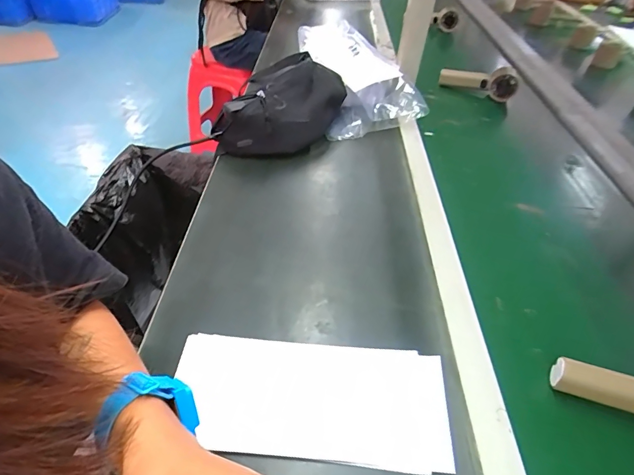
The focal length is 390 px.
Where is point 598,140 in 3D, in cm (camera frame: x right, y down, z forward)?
(57.2, -19.7, 79.7)

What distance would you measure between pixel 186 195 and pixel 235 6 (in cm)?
85.5

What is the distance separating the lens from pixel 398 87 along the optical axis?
71.7 centimetres

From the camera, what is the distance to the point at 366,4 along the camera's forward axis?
4.183ft

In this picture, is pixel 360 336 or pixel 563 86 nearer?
pixel 360 336

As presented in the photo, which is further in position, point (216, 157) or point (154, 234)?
point (154, 234)

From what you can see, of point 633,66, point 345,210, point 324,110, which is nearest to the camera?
point 345,210

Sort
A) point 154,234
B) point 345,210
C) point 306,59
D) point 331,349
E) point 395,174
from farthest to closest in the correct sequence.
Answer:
point 154,234 → point 306,59 → point 395,174 → point 345,210 → point 331,349

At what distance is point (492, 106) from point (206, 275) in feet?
2.319

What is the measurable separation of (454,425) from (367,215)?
0.915 ft

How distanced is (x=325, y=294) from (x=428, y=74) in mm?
1032

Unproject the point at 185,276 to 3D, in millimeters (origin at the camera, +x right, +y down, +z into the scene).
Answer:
(-152, 45, 452)

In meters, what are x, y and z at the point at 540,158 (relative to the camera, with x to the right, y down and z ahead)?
(0.484, -0.171, 0.849)

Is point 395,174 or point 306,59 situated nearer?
point 395,174

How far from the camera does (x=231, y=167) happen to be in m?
0.619

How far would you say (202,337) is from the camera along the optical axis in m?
0.392

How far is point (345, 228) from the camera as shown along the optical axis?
1.703ft

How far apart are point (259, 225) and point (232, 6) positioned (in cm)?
114.8

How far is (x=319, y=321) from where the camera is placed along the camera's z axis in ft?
1.348

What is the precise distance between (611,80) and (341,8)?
83.1cm

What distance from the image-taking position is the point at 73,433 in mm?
191

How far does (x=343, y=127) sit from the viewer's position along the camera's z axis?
2.315 feet

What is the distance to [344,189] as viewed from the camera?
57.3 cm
